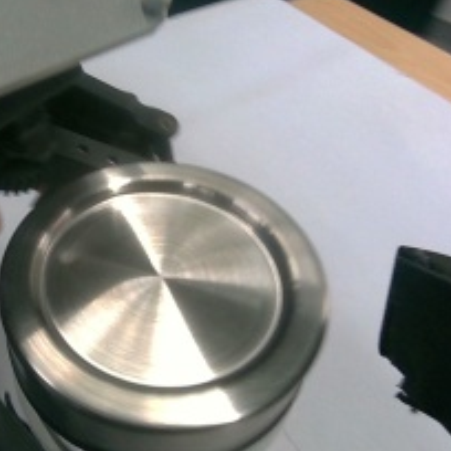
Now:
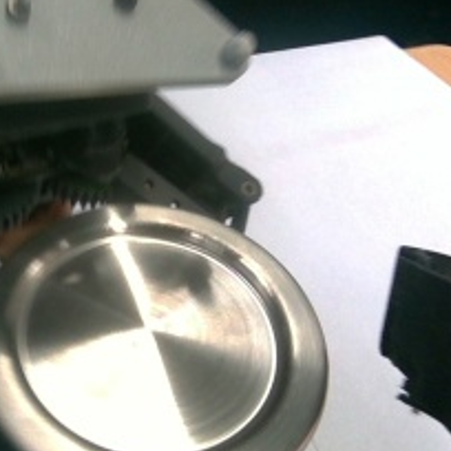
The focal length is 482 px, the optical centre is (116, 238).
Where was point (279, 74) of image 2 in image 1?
[175, 40]
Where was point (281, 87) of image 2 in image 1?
[179, 53]
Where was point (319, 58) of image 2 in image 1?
[210, 19]
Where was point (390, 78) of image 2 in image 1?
[280, 30]
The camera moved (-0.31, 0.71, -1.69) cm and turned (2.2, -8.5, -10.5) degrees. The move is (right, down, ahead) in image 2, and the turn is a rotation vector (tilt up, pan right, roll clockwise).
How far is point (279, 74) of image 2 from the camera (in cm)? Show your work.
Same point in image 1: (175, 40)
Lens distortion: small
Without the rotation = (175, 40) rotated by (-2.2, 8.5, 10.5) degrees = (282, 76)
Parallax in x = 282 - 279 = 3 px, too small to triangulate
Depth by eye: about 49.3 cm
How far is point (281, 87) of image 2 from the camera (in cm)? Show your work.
Same point in image 1: (179, 53)
Lens distortion: small
Without the rotation = (179, 53) rotated by (-2.2, 8.5, 10.5) degrees = (284, 89)
Parallax in x = 284 - 281 = 3 px, too small to triangulate
Depth by eye: about 47.6 cm
